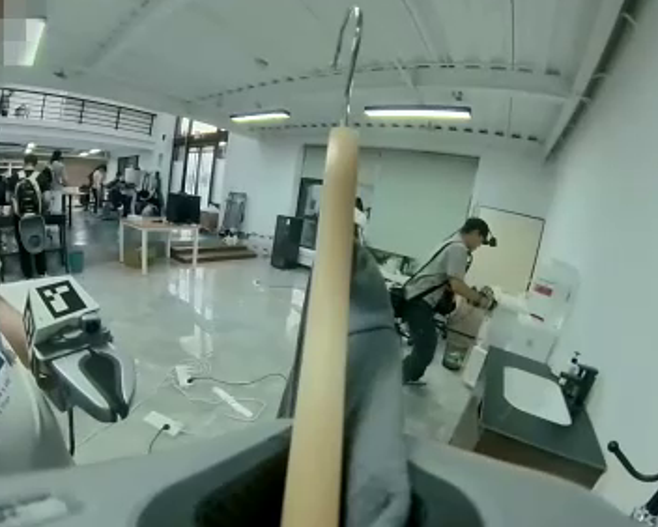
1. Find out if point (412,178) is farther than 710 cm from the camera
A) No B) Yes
A
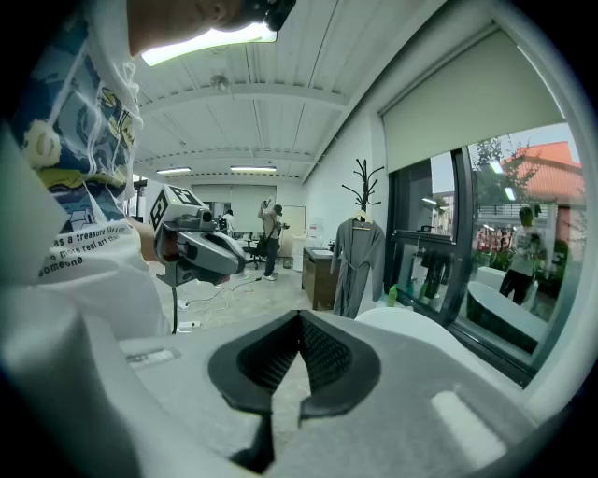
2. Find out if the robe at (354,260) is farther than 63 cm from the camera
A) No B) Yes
B
